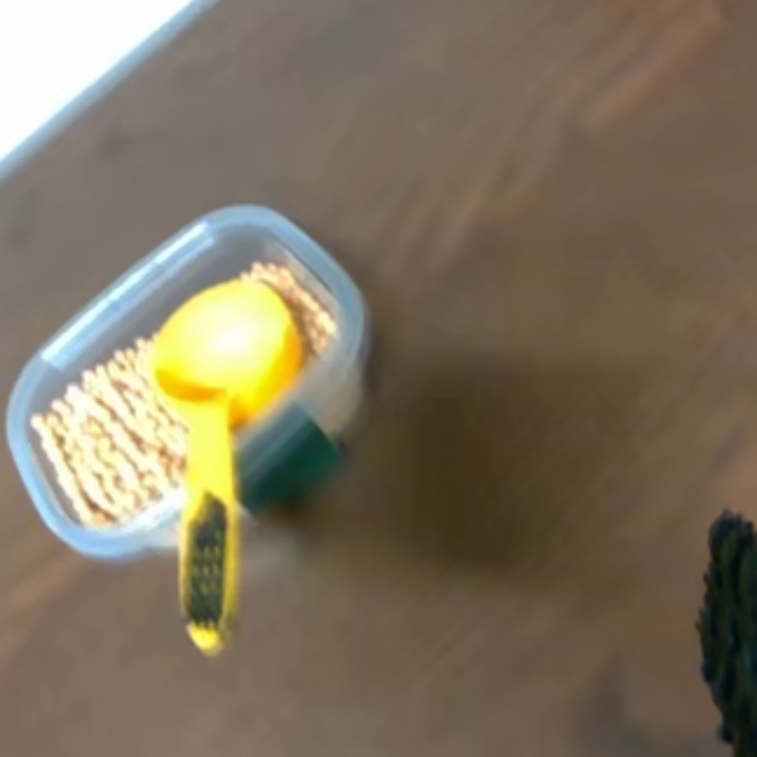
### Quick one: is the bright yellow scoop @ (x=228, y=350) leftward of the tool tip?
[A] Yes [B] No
[A] Yes

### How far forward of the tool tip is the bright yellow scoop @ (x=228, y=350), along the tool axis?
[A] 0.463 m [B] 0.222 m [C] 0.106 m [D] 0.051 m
[B] 0.222 m

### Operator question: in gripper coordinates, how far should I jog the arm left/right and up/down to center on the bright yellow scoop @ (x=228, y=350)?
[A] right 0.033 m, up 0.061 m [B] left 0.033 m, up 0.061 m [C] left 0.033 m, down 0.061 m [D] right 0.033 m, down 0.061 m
[C] left 0.033 m, down 0.061 m

